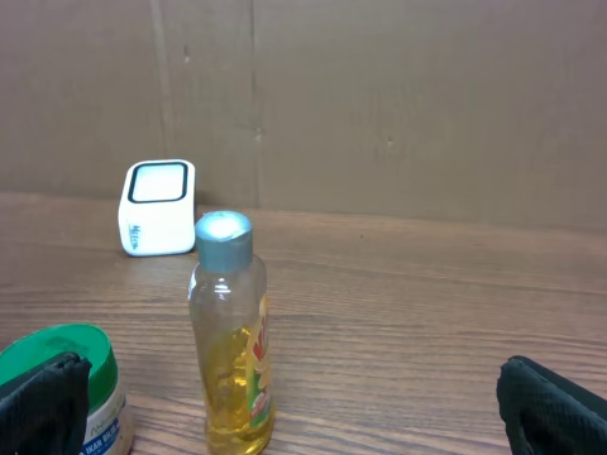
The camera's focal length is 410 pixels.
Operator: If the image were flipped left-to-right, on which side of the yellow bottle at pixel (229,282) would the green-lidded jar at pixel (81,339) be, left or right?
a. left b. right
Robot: b
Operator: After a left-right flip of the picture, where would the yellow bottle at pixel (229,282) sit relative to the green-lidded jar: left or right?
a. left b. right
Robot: a
